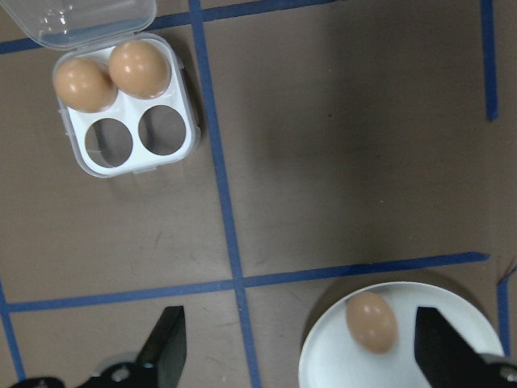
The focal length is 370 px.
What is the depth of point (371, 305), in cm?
31.3
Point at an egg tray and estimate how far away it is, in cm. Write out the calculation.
Location: (128, 109)
Edge pixels: (64, 125), (185, 88)
Span in pixels = sqrt((185 - 64)**2 + (125 - 88)**2) = 127 px
True span ~ 10.2 cm
Distance = focal length * true span / span in pixels = 370 * 10.2 / 127 = 29.7 cm
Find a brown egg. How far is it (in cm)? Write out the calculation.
Location: (139, 66)
Edge pixels: (120, 88), (158, 50)
Span in pixels = sqrt((158 - 120)**2 + (88 - 50)**2) = 54 px
True span ~ 4.0 cm
Distance = focal length * true span / span in pixels = 370 * 4.0 / 54 = 27.4 cm
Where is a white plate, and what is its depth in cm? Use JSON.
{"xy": [333, 361], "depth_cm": 34.7}
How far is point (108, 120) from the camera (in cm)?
31.1
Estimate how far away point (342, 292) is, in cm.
34.5
